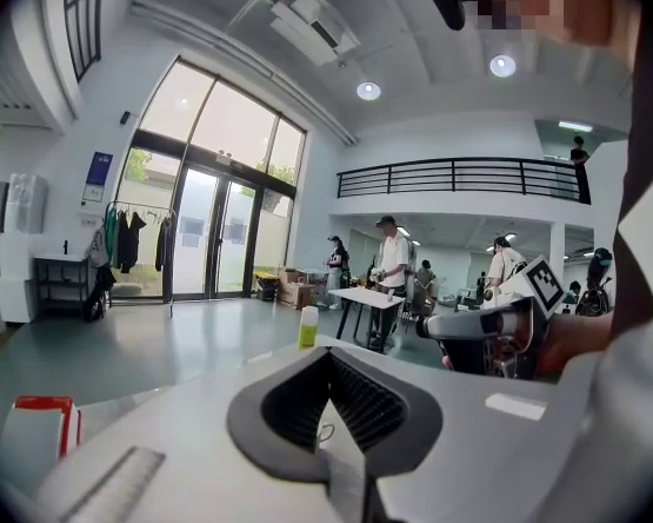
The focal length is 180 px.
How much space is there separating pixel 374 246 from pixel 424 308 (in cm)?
475.0

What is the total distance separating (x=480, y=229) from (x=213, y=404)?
579.7cm

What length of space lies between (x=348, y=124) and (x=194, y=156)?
4677 mm

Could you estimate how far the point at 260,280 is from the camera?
3644mm

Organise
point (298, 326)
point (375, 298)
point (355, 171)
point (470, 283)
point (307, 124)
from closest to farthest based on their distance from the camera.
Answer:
point (375, 298), point (298, 326), point (307, 124), point (355, 171), point (470, 283)

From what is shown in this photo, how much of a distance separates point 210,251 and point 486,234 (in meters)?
6.98

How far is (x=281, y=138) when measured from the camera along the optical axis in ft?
12.44

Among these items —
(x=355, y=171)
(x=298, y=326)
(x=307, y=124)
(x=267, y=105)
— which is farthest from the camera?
(x=355, y=171)

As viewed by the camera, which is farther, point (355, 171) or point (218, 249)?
point (355, 171)

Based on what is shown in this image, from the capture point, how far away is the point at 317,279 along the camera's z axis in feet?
13.87

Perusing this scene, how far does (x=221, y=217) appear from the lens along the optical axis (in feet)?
10.00

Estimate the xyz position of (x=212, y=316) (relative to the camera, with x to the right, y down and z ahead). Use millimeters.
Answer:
(-1764, 851, 2418)

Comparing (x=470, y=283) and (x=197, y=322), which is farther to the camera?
(x=470, y=283)

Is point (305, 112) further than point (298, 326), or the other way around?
point (305, 112)

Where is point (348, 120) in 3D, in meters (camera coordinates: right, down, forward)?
(0.723, -4.566, 4.842)

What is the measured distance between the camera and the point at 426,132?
350.2cm

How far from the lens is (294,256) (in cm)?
418.3

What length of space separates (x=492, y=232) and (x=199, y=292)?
714.6 centimetres

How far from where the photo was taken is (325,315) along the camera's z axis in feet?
11.14

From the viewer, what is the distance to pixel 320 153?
14.419ft

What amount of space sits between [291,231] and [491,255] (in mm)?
7716

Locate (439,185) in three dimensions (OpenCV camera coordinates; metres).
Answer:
(2.511, -1.688, 3.383)

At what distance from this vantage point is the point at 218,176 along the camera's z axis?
284.6 cm
